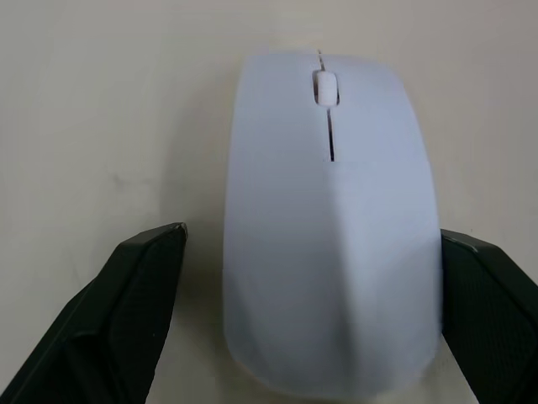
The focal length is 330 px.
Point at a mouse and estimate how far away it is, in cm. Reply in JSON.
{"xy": [329, 228], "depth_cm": 7.8}
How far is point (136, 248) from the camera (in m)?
0.077
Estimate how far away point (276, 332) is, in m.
0.076
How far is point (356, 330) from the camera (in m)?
0.072
